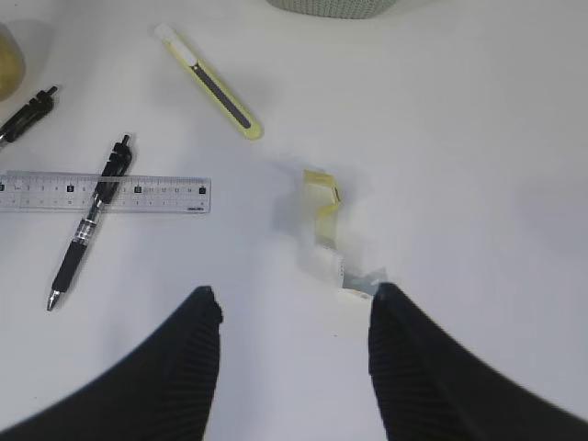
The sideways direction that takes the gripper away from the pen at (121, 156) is right.
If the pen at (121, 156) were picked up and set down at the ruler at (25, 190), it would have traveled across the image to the left.
